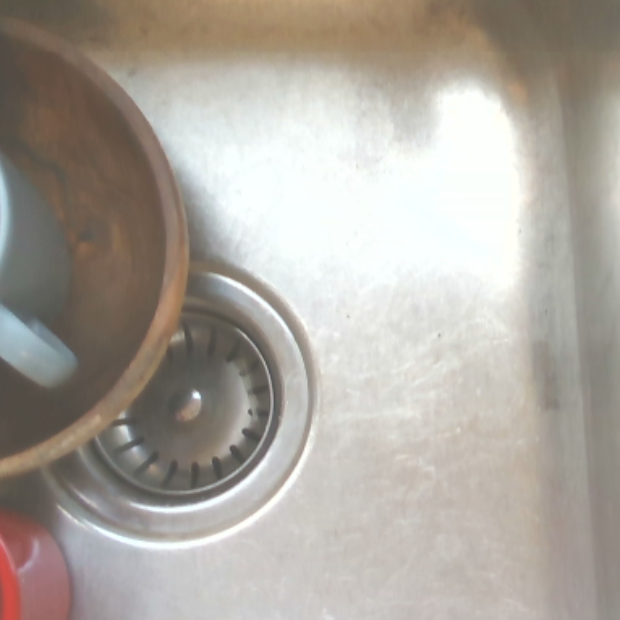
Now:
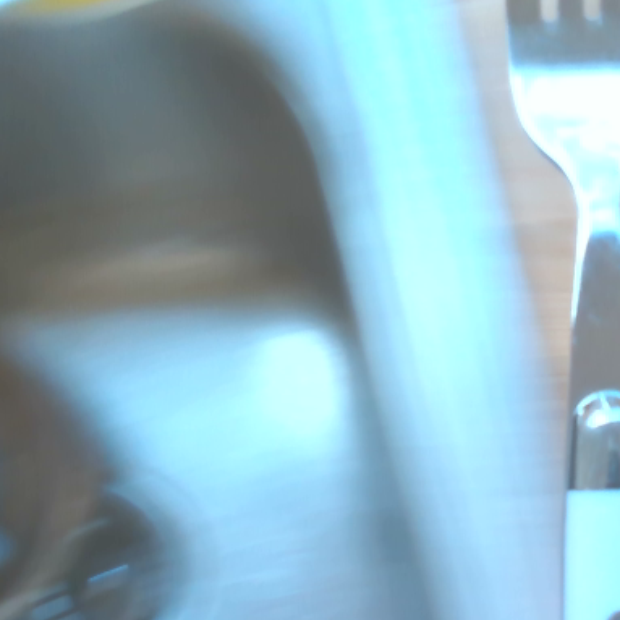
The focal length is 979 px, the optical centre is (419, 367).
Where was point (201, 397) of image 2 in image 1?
[348, 175]
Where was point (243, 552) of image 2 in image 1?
[393, 376]
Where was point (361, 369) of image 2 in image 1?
[561, 154]
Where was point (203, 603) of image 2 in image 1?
[340, 433]
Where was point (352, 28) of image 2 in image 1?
out of view
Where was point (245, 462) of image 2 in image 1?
[400, 263]
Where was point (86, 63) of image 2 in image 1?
out of view
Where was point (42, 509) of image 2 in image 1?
[148, 300]
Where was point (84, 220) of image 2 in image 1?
out of view
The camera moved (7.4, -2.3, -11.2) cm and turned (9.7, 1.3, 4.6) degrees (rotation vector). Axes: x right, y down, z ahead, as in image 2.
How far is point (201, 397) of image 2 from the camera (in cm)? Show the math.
Match in image 1: (348, 175)
Lens distortion: small
Without the rotation = (348, 175) rotated by (-9.7, -1.3, -4.6) degrees = (319, 350)
Shift in x = 319 − 201 = 118 px
Pixels from centre = 319 − 419 = -100 px
Depth = (focal length × move right − pixels from centre × move ahead) / shift = (979 × 7.4 − (-100) × (-11.2)) / 118 = (7244.6 − 1120) / 118 = 6124.6 / 118 = 51.9 cm
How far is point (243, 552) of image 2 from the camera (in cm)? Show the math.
Match in image 1: (393, 376)
Lens distortion: small
Without the rotation = (393, 376) rotated by (-9.7, -1.3, -4.6) degrees = (378, 547)
Shift in x = 378 − 243 = 135 px
Pixels from centre = 378 − 419 = -41 px
Depth = (focal length × move right − pixels from centre × move ahead) / shift = (979 × 7.4 − (-41) × (-11.2)) / 135 = (7244.6 − 459.2) / 135 = 6785.4 / 135 = 50.3 cm
